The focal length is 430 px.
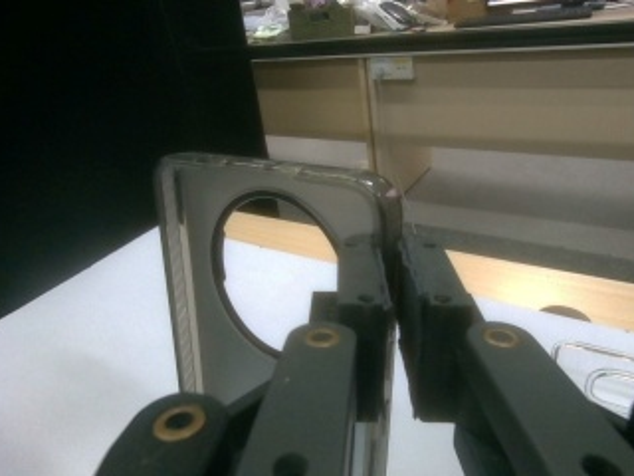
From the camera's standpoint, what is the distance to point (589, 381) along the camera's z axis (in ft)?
0.79

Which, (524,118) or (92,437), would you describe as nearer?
(92,437)

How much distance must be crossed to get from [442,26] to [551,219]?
0.88 m

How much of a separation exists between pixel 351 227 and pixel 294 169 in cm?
2.7

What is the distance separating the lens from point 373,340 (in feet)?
0.26

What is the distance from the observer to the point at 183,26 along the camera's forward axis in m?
1.36

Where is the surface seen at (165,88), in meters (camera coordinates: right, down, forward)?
(-0.486, -0.483, 1.423)

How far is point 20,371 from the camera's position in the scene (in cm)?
42.0

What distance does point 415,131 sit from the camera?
1699 mm

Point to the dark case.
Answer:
[226,298]

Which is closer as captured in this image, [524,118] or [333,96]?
[524,118]

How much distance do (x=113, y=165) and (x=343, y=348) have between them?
1352mm

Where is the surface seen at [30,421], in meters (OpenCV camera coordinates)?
(-0.233, 0.150, 0.366)

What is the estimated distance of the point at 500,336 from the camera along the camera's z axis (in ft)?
0.23

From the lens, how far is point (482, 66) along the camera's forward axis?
143.7cm

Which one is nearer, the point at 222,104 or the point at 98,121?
the point at 98,121

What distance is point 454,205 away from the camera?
1949 mm

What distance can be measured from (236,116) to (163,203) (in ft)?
4.47
